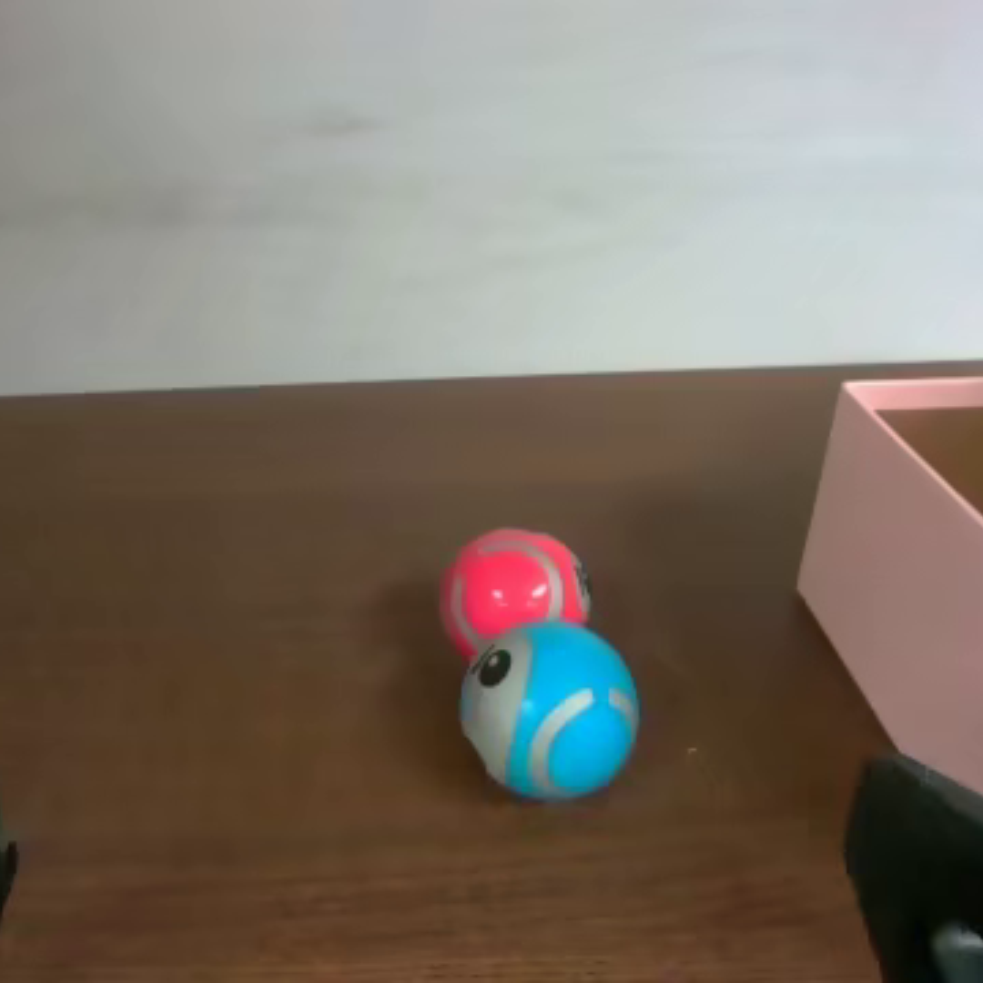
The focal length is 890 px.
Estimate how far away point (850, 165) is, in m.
0.564
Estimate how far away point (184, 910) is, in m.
0.271
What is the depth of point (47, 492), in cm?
50.4
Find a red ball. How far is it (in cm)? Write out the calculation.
Location: (517, 585)
Opposite edges: (444, 606), (579, 564)
Size in pixels = sqrt((579 - 444)^2 + (606 - 564)^2) = 141 px
True size: about 5.4 cm
Depth = focal length * true size / size in pixels = 890 * 5.4 / 141 = 34.1 cm
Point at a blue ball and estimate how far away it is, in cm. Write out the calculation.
Location: (547, 700)
Opposite edges: (462, 711), (637, 711)
Size in pixels = 637 - 462 = 175 px
True size: about 5.6 cm
Depth = focal length * true size / size in pixels = 890 * 5.6 / 175 = 28.5 cm
